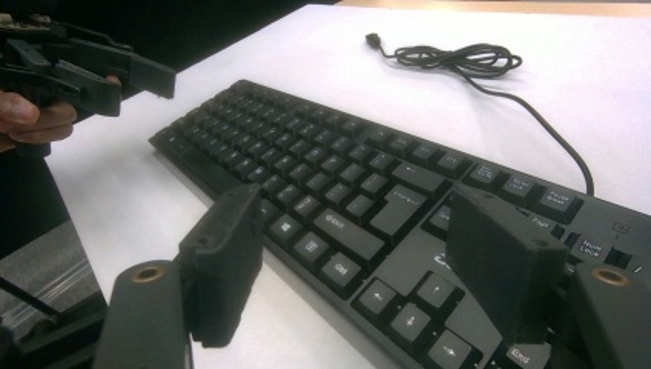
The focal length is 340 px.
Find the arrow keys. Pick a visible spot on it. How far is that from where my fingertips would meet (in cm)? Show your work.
Where the fingertips would meet: pixel (351, 204), depth ≈ 11.2 cm
Arrow keys: pixel (415, 306), depth ≈ 15.1 cm
Ahead = object depth - fingertip depth = 15.1 - 11.2 = 3.9 cm
Right of the fingertips ≈ 3.2 cm
Down from the fingertips ≈ 4.9 cm
Total distance = √(ahead² + right² + down²) = √(3.9² + 3.2² + 4.9²) = 7.0 cm
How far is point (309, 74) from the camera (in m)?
0.406
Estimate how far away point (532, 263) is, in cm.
6.1
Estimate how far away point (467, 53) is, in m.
0.315
